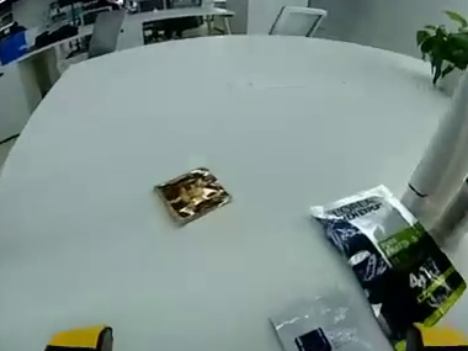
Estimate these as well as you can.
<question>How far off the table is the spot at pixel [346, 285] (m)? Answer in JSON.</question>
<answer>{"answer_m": 0.000}</answer>
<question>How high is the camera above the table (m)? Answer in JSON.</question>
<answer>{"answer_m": 0.191}</answer>
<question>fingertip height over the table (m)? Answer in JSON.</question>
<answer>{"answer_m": 0.064}</answer>
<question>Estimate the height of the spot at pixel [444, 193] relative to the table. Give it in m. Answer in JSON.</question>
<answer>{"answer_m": 0.041}</answer>
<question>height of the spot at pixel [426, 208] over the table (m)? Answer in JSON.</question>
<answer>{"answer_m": 0.018}</answer>
